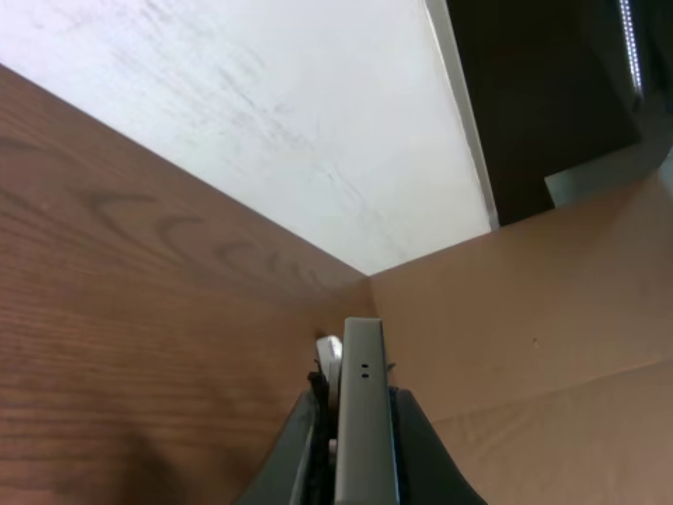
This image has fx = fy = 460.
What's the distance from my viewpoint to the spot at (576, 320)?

Looks like 101.6 centimeters.

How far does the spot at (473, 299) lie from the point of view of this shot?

Estimated at 113.8 centimeters.

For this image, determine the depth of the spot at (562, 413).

Around 97.8 centimeters.

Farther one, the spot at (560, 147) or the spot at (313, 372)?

That would be the spot at (560, 147).

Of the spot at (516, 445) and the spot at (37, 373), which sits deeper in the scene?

I'd go with the spot at (516, 445).

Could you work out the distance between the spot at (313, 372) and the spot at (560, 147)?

roughly 68.5 centimeters

